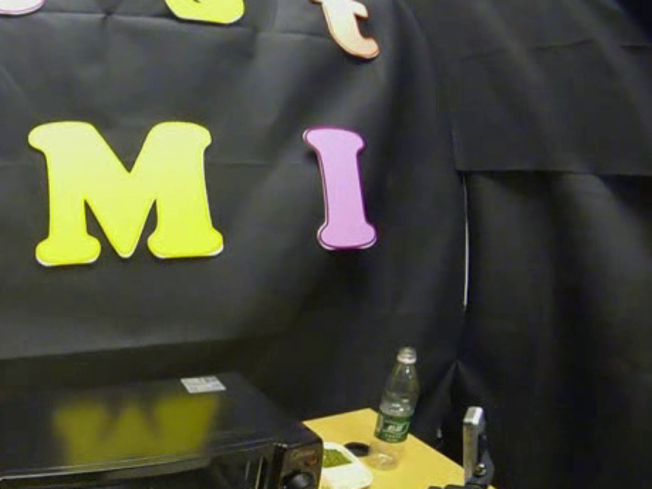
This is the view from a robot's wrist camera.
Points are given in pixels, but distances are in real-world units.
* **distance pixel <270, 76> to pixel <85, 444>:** 90.3 centimeters
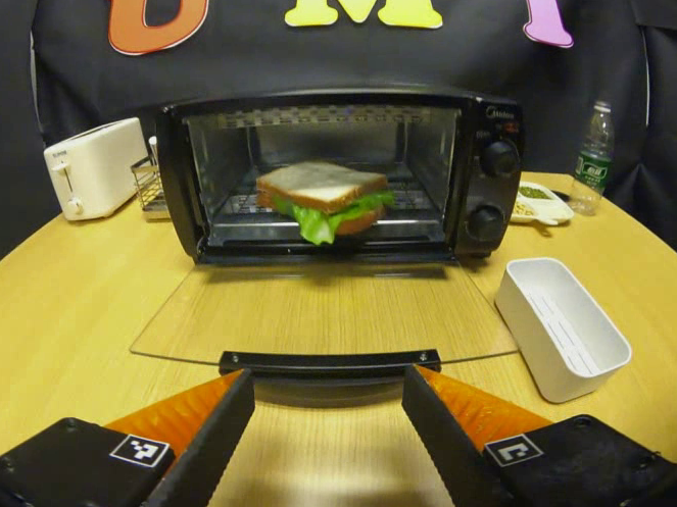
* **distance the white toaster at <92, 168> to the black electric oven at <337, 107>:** 44.6 centimeters
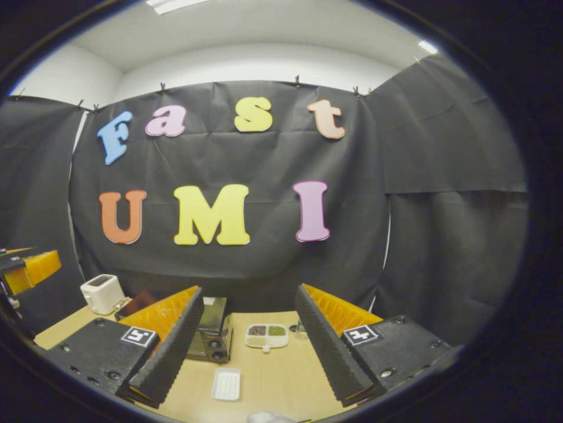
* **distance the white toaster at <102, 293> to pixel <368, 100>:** 183.0 centimeters
